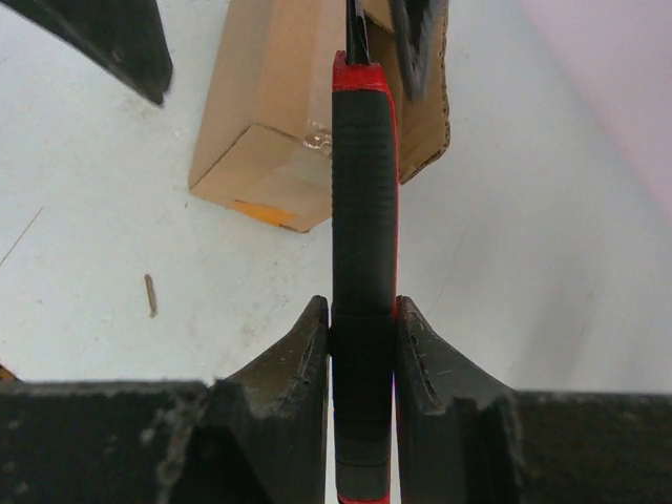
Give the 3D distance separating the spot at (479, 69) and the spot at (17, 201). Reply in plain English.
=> approx 19 inches
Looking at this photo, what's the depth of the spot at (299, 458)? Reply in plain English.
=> Somewhere near 3 inches.
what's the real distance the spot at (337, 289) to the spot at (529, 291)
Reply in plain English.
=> Estimated: 17 inches.
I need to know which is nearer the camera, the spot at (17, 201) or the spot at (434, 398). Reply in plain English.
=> Closer: the spot at (434, 398)
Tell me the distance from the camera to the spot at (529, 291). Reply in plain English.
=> It's 19 inches away.
